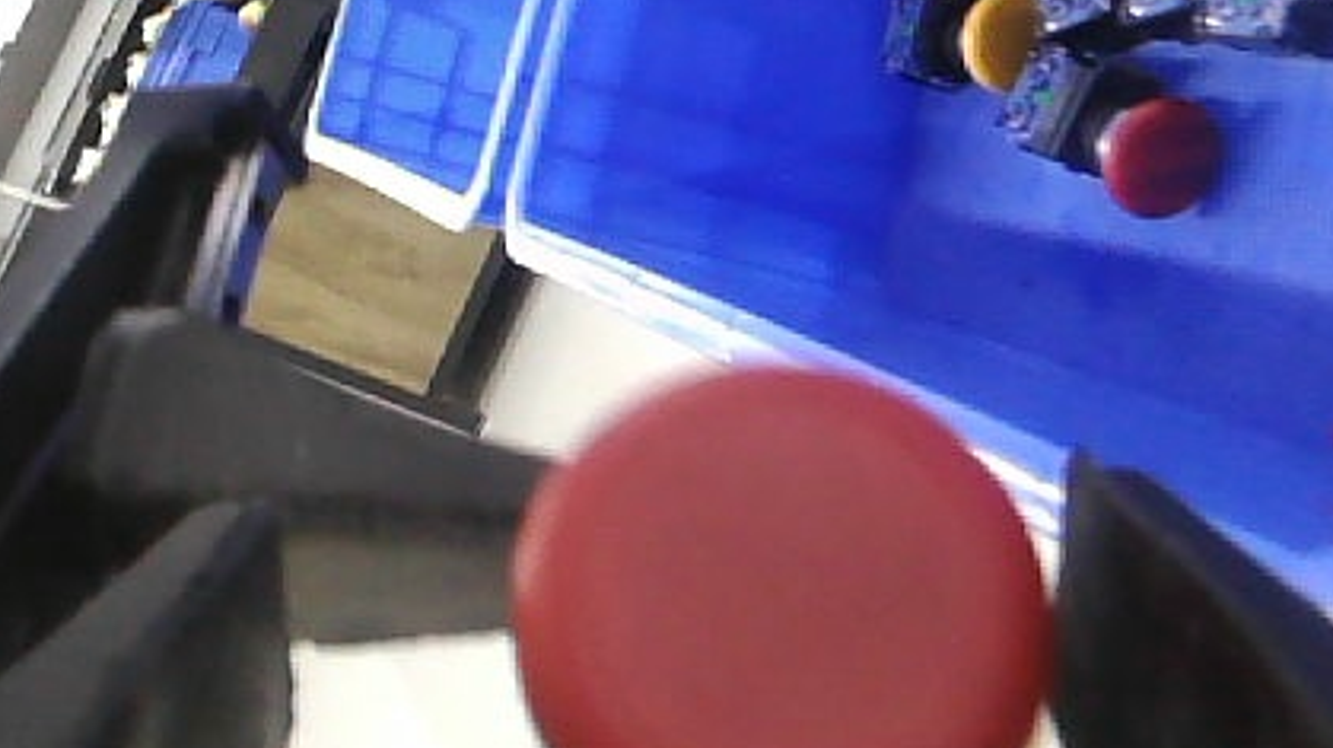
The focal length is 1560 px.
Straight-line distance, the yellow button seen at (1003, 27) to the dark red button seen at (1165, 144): 9.7 cm.
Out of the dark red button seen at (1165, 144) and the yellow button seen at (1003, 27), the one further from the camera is the yellow button.
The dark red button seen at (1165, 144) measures 4.0 cm across.
